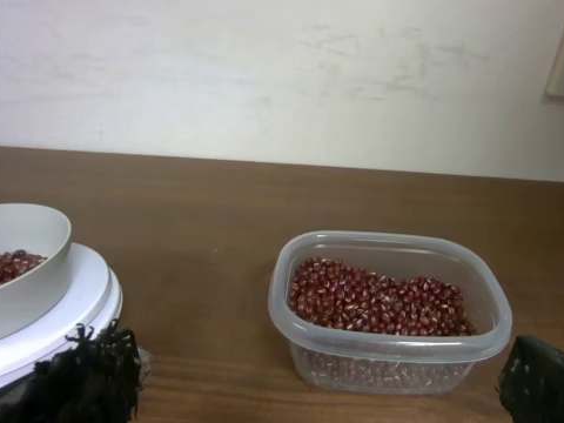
1. Distance from the jaw tips to the bowl at pixel (370, 363) along the approach axis in millimetres? Just the number.
110
2. Would lining up on the bowl at pixel (370, 363) mean heading right?
Yes
3. On the wrist camera, does the arm need to shift up or down to be pointed dead at the bowl at pixel (370, 363)?
down
